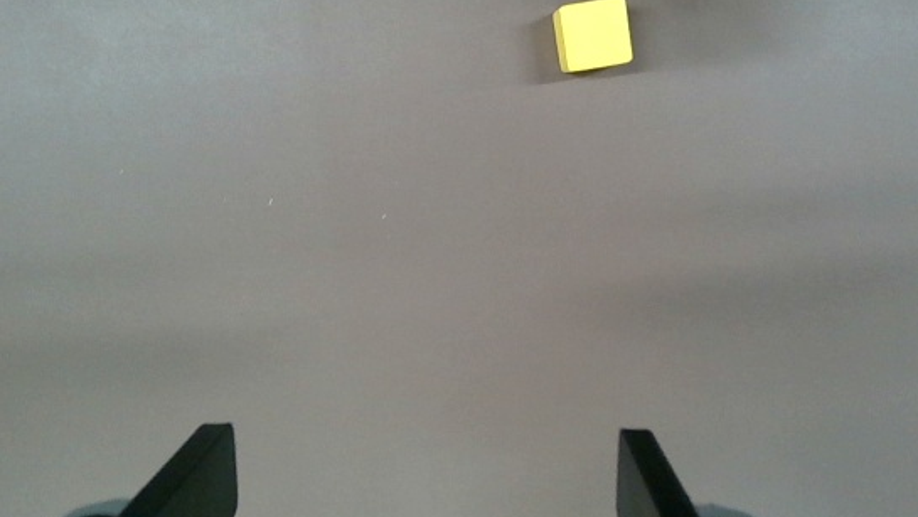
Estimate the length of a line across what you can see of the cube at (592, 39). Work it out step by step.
Physical size ≈ 5.4 cm
Edges: (586, 0), (598, 72)
Apparent size = √((598 − 586)² + (72 − 0)²) = 73 px
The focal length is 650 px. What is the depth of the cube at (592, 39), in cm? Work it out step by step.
Distance = focal length × physical size / apparent size = 650 × 5.4 / 73 = 48.1 cm
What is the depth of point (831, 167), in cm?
55.6
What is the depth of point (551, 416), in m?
0.601
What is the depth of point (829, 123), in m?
0.549
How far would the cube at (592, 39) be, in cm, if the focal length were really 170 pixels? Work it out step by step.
Distance = focal length × physical size / apparent size = 170 × 5.4 / 73 = 12.6 cm
